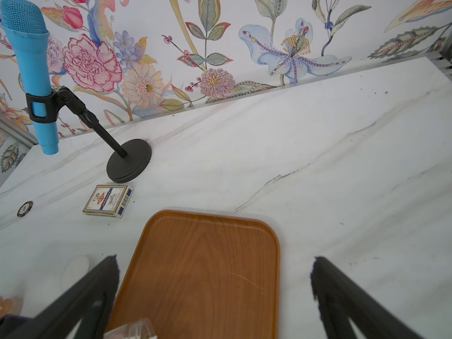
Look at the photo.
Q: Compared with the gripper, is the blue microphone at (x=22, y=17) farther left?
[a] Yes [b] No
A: a
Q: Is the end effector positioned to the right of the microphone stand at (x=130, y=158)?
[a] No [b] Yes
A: b
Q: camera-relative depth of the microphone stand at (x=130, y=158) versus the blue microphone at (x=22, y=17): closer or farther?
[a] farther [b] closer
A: a
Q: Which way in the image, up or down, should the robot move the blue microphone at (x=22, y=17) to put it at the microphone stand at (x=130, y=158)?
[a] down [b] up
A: a
